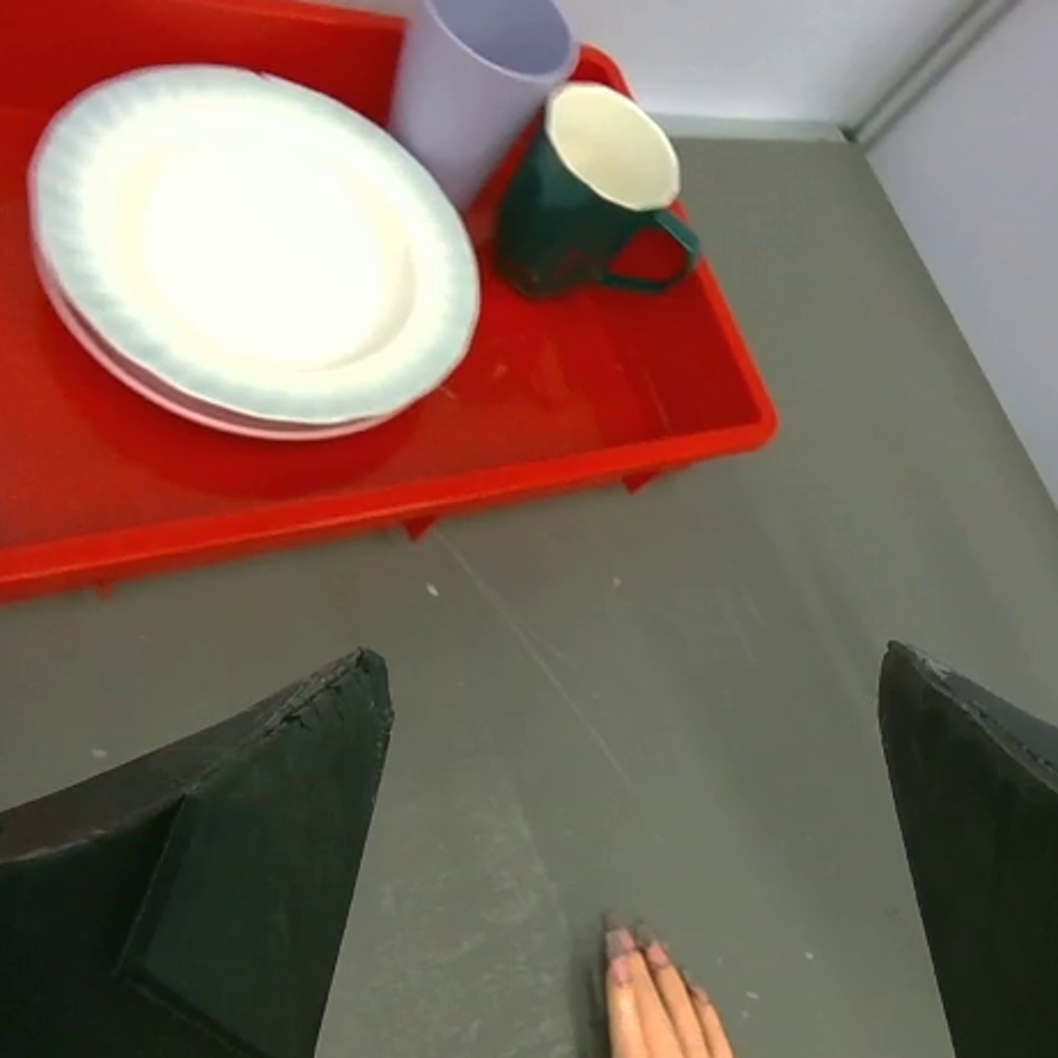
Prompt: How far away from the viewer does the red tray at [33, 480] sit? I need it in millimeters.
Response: 396 mm

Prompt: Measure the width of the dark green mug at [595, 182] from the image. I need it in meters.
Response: 0.097 m

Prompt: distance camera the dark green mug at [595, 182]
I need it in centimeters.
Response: 48.0 cm

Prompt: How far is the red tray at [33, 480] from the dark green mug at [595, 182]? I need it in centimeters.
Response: 31.0 cm

